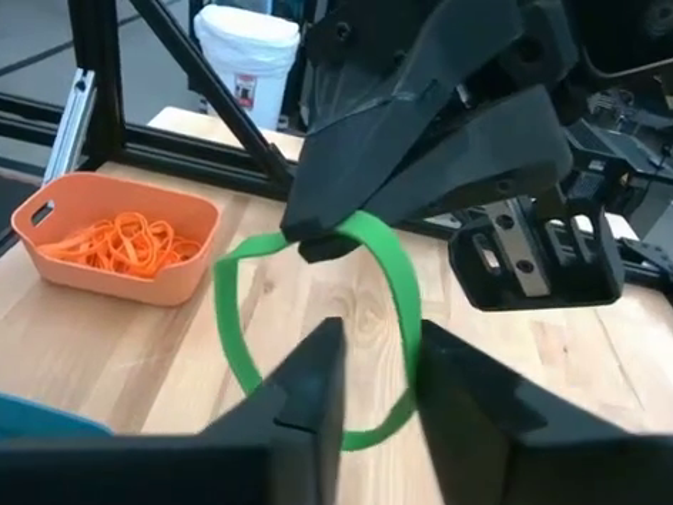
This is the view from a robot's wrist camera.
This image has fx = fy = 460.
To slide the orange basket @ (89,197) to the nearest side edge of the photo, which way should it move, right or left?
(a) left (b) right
(a)
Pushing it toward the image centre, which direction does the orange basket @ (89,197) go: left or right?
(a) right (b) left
(a)
